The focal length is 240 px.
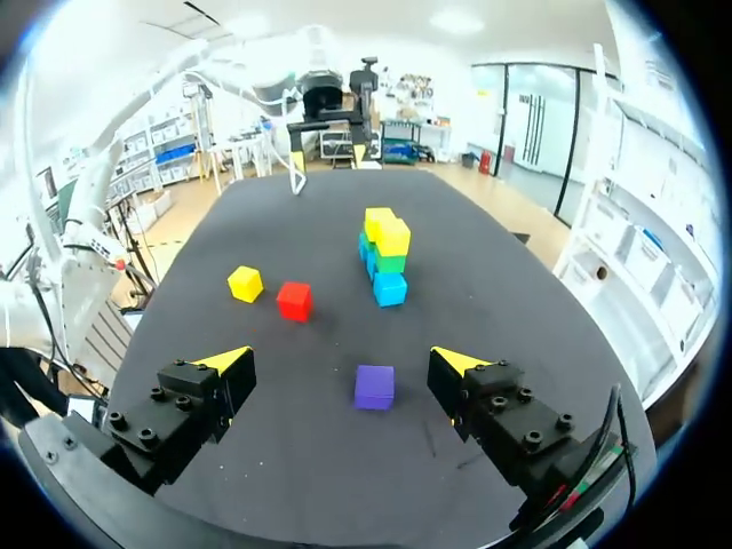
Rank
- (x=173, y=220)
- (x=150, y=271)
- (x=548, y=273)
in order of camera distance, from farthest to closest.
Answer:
(x=173, y=220)
(x=150, y=271)
(x=548, y=273)

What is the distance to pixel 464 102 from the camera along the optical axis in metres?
3.655

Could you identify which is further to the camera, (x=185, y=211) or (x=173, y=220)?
(x=185, y=211)

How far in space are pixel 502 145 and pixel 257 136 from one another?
404.6 cm

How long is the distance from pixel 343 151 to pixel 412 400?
3973 millimetres

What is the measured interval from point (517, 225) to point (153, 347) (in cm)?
298.7

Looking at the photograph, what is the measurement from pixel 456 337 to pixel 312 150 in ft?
14.515

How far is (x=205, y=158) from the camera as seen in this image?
367.8cm

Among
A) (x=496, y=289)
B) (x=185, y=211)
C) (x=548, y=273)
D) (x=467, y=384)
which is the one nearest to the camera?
(x=467, y=384)

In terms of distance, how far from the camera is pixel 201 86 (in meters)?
2.725

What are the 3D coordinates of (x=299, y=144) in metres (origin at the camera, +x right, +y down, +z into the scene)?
(-0.088, -0.208, 0.368)

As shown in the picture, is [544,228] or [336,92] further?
[544,228]

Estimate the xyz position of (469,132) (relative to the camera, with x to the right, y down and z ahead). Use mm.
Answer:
(2480, -2824, 4049)

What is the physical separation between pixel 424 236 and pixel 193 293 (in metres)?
0.380

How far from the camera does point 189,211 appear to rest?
106.30 inches

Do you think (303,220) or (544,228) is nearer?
(303,220)

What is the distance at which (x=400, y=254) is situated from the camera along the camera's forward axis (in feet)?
0.853

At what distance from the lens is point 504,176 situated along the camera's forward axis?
11.673 ft

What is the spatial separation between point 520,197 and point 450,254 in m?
3.832

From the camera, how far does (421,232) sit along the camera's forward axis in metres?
0.416

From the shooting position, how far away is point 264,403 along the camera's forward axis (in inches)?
7.13

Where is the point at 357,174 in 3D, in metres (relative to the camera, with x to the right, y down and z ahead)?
(0.021, -0.293, 0.728)

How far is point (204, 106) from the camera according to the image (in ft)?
10.397
